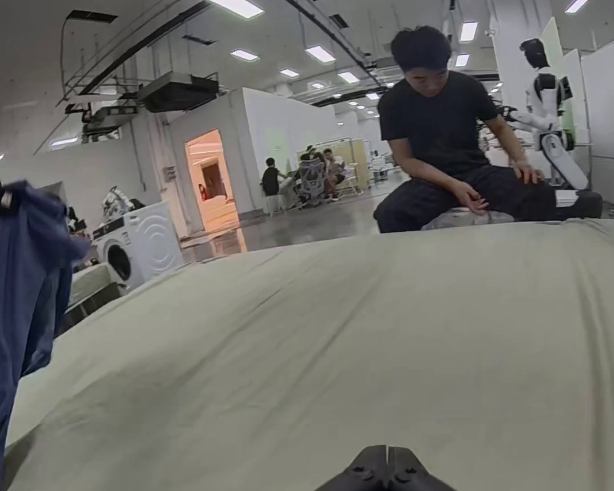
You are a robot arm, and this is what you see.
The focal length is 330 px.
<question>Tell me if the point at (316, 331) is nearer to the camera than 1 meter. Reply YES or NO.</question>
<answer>YES</answer>
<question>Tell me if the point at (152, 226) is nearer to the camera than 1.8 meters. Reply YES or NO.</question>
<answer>NO</answer>
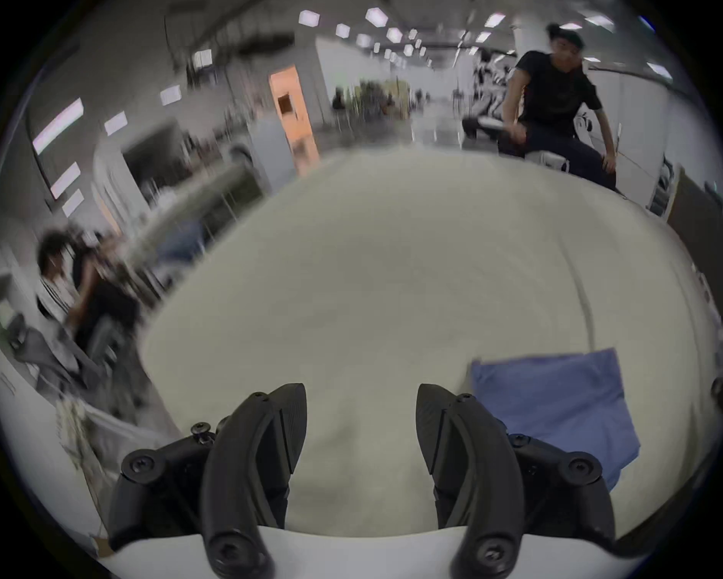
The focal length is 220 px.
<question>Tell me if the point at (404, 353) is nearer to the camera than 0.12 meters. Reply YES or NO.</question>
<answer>NO</answer>
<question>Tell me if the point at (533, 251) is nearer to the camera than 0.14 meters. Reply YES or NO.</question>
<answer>NO</answer>
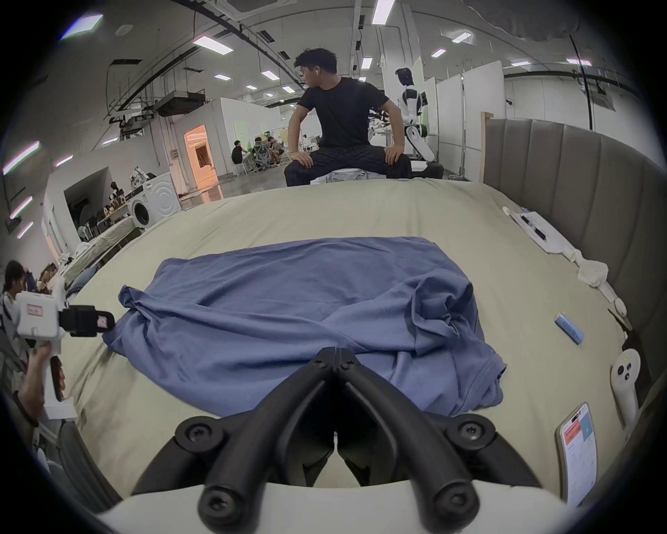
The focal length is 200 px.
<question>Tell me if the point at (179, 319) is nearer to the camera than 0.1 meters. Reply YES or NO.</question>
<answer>NO</answer>
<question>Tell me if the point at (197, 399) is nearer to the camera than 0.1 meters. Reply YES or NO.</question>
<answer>NO</answer>
